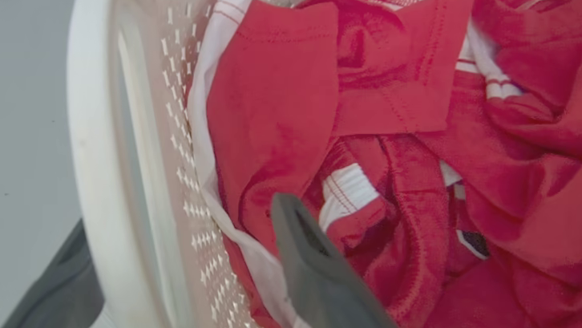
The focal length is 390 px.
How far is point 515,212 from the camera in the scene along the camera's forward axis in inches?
7.70

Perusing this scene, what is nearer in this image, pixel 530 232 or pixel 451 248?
pixel 530 232

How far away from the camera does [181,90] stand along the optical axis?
0.15 meters

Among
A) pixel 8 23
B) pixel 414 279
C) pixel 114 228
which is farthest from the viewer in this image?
pixel 8 23

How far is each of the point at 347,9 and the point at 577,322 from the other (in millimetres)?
167

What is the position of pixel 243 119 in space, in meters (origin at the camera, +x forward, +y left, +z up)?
(0.176, 0.021, 0.020)

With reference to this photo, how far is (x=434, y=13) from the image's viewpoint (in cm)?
20.8

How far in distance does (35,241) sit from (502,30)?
27.3 cm

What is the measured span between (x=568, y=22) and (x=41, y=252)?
297 millimetres

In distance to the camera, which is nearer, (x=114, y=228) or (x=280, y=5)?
(x=114, y=228)

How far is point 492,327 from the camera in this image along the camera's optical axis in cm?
19.9

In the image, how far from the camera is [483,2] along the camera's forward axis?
0.23m

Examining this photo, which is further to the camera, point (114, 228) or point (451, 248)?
point (451, 248)

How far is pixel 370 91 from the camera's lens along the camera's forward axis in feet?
0.64

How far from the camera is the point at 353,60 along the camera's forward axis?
0.651ft

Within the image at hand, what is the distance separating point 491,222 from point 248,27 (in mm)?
143

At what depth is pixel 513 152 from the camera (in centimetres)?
20.7

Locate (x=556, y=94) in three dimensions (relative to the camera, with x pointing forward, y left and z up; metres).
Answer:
(0.206, -0.119, 0.031)

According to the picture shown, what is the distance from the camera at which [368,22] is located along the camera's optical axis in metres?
0.20

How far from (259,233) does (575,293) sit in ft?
0.45

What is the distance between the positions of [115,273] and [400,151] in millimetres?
157

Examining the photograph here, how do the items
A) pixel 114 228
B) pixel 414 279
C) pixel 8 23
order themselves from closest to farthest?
pixel 114 228, pixel 414 279, pixel 8 23

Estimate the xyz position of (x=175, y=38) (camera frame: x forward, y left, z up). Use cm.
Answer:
(14.3, 4.2, 4.6)
